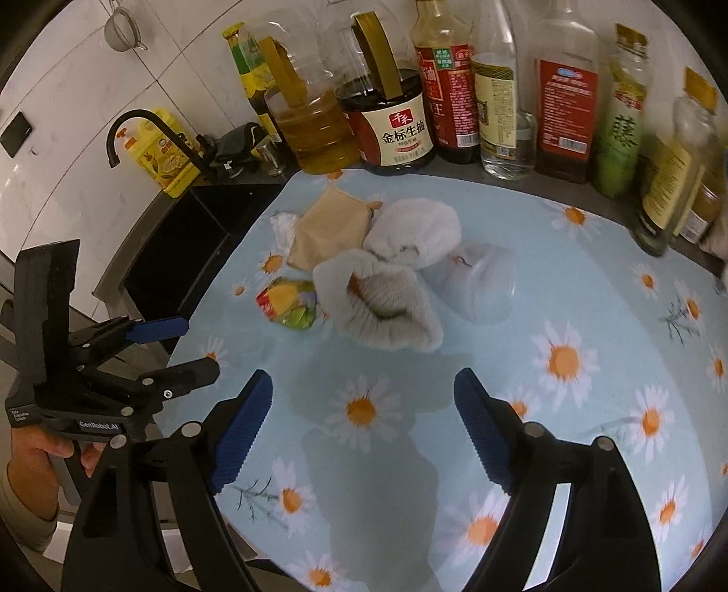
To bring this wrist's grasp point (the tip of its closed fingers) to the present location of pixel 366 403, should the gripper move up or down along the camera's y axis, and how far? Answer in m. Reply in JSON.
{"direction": "down", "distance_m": 0.041}

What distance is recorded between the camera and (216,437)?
0.229ft

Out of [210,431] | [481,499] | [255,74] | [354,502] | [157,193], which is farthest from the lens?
[157,193]

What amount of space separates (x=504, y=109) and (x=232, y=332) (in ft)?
1.173

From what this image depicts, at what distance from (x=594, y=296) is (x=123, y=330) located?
394mm

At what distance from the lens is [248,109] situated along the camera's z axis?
0.449m

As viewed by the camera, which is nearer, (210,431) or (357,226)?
(210,431)

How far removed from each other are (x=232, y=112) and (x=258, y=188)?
0.248m

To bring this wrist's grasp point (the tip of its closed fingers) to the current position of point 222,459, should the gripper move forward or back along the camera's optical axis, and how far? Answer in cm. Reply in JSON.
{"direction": "back", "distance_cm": 6.2}

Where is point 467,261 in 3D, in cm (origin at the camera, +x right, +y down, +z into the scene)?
(7.2, -2.7, 17.8)

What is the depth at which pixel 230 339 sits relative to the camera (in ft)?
0.920

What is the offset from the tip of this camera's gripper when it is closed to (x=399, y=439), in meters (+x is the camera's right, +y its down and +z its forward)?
(0.027, 0.063, 0.054)

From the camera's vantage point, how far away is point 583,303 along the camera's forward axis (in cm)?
17.8

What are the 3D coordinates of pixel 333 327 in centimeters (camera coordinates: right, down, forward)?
(-2.4, 2.3, 24.7)

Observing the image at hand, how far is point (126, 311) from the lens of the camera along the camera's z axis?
0.426 metres

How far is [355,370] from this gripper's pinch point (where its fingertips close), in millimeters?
93

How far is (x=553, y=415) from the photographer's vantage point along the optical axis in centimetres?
15.2

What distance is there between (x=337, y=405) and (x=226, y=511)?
163mm

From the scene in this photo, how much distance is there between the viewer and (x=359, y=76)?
24.8cm

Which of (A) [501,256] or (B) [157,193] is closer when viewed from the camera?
(A) [501,256]

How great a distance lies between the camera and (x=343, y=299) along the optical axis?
0.585 ft

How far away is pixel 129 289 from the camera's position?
49.8 centimetres

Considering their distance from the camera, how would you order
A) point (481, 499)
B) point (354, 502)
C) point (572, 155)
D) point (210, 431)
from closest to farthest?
1. point (210, 431)
2. point (481, 499)
3. point (354, 502)
4. point (572, 155)

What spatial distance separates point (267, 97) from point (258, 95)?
53 millimetres

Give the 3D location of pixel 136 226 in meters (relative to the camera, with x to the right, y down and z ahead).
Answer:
(-0.598, -0.203, 0.546)

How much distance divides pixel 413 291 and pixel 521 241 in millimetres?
129

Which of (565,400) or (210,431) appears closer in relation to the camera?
(210,431)
